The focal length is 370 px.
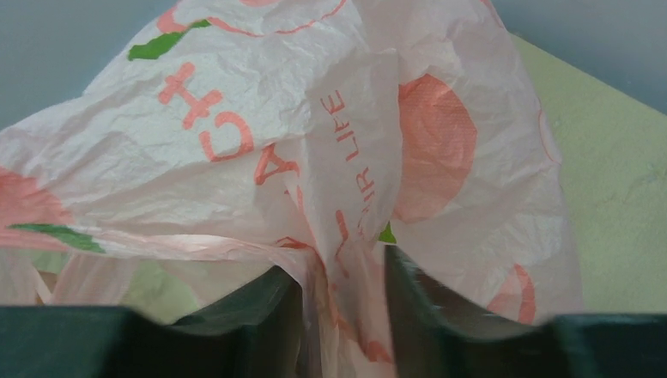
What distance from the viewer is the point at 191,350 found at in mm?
45

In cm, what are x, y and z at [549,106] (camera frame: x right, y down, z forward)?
(20.7, -7.9, 34.6)

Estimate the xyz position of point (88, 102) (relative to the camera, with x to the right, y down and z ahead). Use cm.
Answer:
(-7.7, -2.7, 12.0)

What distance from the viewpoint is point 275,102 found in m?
0.111

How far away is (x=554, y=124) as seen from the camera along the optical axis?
0.338m

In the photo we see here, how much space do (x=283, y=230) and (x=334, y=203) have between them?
0.018 meters

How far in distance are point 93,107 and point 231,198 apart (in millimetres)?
53

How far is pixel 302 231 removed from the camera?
4.62 inches

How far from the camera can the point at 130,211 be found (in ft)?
0.381

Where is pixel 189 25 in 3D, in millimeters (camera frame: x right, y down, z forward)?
(-49, -56, 129)

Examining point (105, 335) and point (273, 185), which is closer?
point (105, 335)

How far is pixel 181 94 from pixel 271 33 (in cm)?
3.4

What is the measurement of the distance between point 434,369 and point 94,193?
0.354 ft

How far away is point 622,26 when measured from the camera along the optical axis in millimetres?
303

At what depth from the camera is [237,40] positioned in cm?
12.2

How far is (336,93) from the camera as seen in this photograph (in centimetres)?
11.5

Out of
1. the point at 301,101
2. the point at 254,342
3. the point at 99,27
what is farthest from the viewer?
the point at 99,27

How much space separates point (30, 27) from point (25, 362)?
26.09 inches

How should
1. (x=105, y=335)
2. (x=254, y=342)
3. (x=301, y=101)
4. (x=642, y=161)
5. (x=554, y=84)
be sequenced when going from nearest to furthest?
1. (x=105, y=335)
2. (x=254, y=342)
3. (x=301, y=101)
4. (x=642, y=161)
5. (x=554, y=84)

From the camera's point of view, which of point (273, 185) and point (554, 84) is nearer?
point (273, 185)

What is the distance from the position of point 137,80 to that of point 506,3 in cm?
39.1

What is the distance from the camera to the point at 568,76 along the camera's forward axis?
348 mm

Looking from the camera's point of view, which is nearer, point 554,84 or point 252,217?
point 252,217
